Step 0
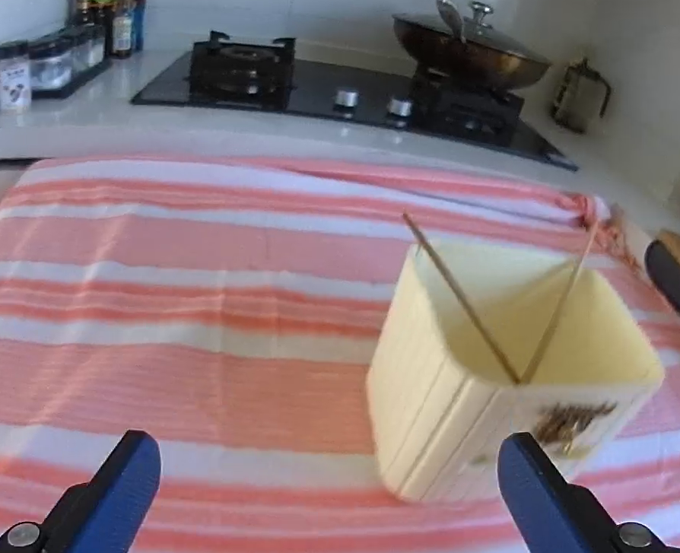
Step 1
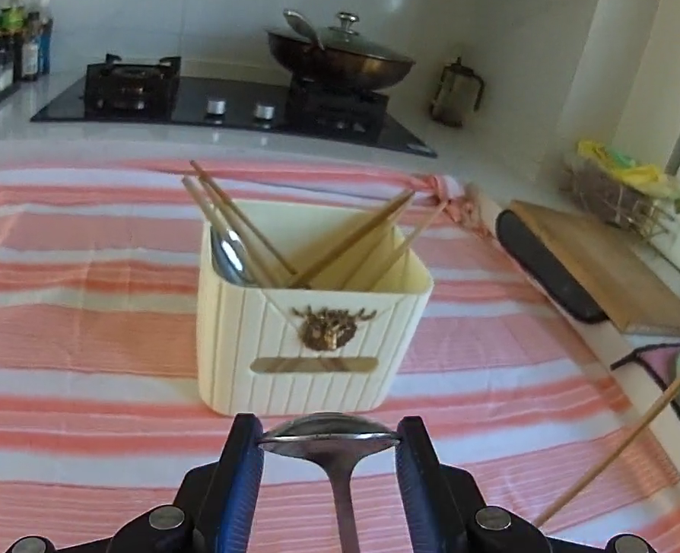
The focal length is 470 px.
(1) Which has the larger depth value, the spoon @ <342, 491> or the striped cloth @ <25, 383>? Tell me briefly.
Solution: the striped cloth
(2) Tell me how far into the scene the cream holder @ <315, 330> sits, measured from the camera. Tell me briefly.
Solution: 31.5 centimetres.
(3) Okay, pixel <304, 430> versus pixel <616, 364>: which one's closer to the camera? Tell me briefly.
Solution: Looks like pixel <304, 430>.
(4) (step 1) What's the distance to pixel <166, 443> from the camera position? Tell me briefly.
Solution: It's about 31.0 centimetres away.
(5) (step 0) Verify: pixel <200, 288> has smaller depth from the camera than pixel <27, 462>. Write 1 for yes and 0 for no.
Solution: 0
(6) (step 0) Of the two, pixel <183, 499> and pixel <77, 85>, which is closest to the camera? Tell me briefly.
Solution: Pixel <183, 499> is nearer.
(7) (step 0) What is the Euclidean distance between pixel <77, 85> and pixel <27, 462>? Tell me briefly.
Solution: They're about 67.9 centimetres apart.
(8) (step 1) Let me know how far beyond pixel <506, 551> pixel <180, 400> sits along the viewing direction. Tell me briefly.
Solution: Just about 28.3 centimetres.
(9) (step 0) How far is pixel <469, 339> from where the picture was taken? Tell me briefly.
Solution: 31.7 centimetres or so.
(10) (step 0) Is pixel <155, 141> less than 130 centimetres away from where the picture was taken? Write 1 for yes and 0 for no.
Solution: 1
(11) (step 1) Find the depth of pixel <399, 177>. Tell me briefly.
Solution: Looks like 75.8 centimetres.
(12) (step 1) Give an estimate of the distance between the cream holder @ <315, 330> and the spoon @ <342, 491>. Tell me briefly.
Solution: roughly 19.8 centimetres
